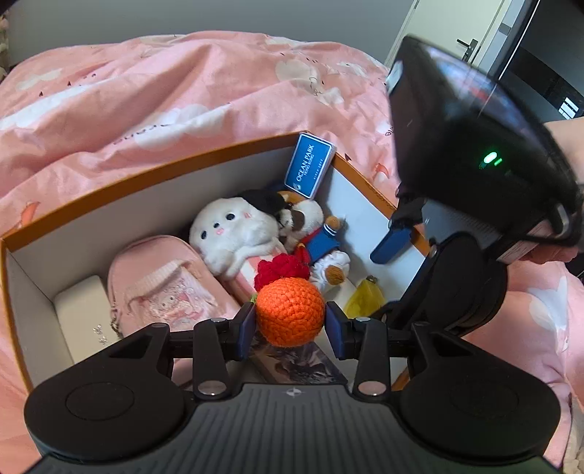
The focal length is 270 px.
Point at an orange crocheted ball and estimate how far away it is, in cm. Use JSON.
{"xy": [288, 305], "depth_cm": 12.8}
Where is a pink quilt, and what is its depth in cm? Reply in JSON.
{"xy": [88, 117], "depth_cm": 24.0}
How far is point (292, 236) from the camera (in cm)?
25.1
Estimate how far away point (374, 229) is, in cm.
24.2
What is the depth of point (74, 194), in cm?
22.1
